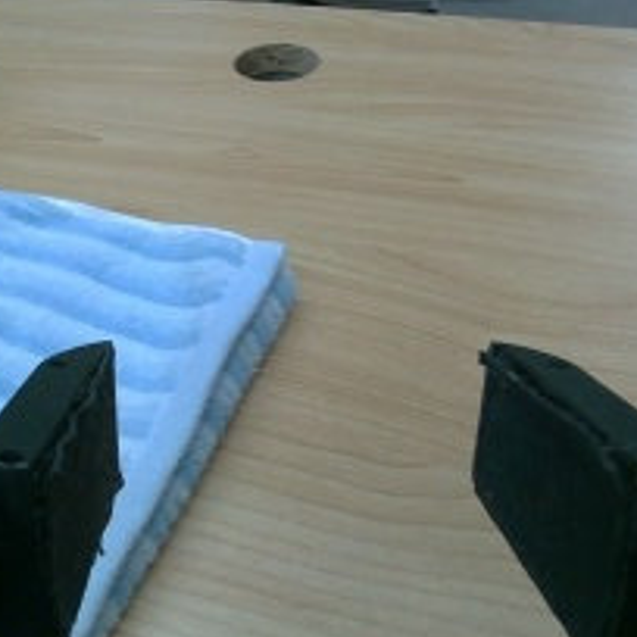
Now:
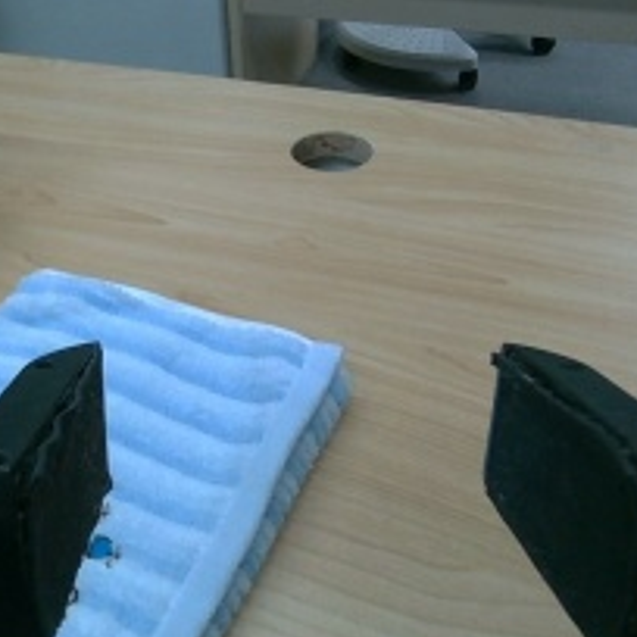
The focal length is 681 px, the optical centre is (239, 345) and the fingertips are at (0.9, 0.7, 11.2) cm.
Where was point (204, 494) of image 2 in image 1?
[137, 403]
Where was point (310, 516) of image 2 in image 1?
[254, 422]
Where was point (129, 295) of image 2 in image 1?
[56, 206]
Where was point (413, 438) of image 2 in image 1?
[364, 338]
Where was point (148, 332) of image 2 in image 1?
[76, 243]
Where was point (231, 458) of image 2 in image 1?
[166, 363]
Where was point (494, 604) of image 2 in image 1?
[453, 498]
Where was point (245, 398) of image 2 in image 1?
[181, 303]
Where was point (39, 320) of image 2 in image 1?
out of view
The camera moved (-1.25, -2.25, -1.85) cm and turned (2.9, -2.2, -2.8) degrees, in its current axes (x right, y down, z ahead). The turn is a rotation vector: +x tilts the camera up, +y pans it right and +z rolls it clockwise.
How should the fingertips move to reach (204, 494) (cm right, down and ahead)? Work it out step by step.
Same point in image 1: (137, 403)
Lens distortion: small
Corrected for the turn = (137, 403) rotated by (-2.9, 2.2, 2.8) degrees = (160, 433)
Shift in y = 433 − 494 = -61 px
Pixels from centre = 433 − 345 = 88 px
Depth = (focal length × move down − pixels from centre × move ahead) / shift = (681 × (-2.25) − 88 × (-1.85)) / (-61) = (-1532.25 − (-162.8)) / (-61) = -1369.45 / (-61) = 22.4 cm
Right of the camera = (x − centre x) × depth / focal length = (204 − 239) × 22.4 / 681 = -1.2 cm
Down from the camera = (y − centre y) × depth / focal length = (494 − 345) × 22.4 / 681 = 4.9 cm
Offset = (right, down, depth) − fingertips = (-1.2, 4.9, 22.4) − (0.9, 0.7, 11.2) = (-2.1, 4.2, 11.2) cm
Between the fingers? no
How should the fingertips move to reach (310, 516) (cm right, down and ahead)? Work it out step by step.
Same point in image 1: (254, 422)
Lens distortion: small
Corrected for the turn = (254, 422) rotated by (-2.9, 2.2, 2.8) degrees = (276, 459)
Shift in y = 459 − 516 = -57 px
Pixels from centre = 459 − 345 = 114 px
Depth = (focal length × move down − pixels from centre × move ahead) / shift = (681 × (-2.25) − 114 × (-1.85)) / (-57) = (-1532.25 − (-210.9)) / (-57) = -1321.35 / (-57) = 23.2 cm
Right of the camera = (x − centre x) × depth / focal length = (310 − 239) × 23.2 / 681 = 2.4 cm
Down from the camera = (y − centre y) × depth / focal length = (516 − 345) × 23.2 / 681 = 5.8 cm
Offset = (right, down, depth) − fingertips = (2.4, 5.8, 23.2) − (0.9, 0.7, 11.2) = (1.5, 5.1, 12.0) cm
Between the fingers? no
